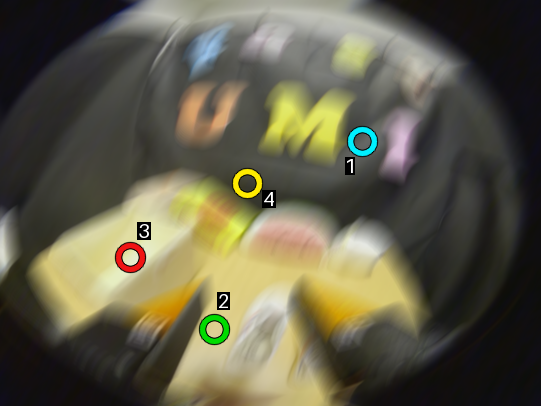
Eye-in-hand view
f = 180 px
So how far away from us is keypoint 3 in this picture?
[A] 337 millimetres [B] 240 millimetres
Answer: [A] 337 millimetres
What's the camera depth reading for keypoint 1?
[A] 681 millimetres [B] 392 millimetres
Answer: [A] 681 millimetres
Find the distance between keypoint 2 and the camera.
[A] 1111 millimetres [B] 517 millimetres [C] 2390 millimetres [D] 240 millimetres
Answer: [D] 240 millimetres
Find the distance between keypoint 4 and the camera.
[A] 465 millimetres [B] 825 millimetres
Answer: [B] 825 millimetres
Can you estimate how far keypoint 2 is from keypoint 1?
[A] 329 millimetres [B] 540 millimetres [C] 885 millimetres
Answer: [C] 885 millimetres
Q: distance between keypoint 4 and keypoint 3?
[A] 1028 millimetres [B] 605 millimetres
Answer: [B] 605 millimetres
